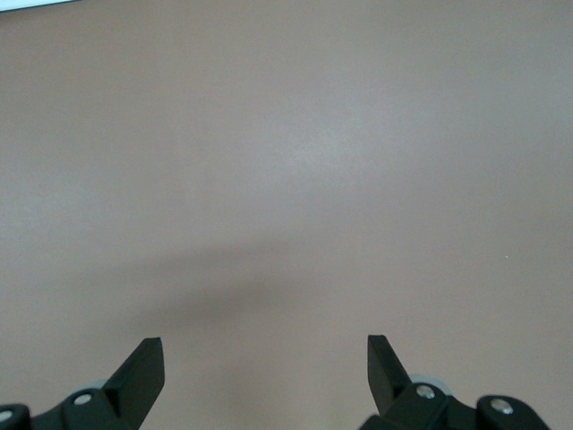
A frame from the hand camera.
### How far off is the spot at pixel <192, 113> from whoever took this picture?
Approx. 61.9 cm

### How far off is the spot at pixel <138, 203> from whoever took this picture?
Approx. 63.0 cm

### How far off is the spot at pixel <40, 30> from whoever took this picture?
Approx. 60.2 cm

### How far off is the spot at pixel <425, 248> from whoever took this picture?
Approx. 64.6 cm

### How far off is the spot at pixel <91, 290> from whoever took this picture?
Approx. 64.2 cm

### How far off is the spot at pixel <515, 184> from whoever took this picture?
Approx. 63.8 cm

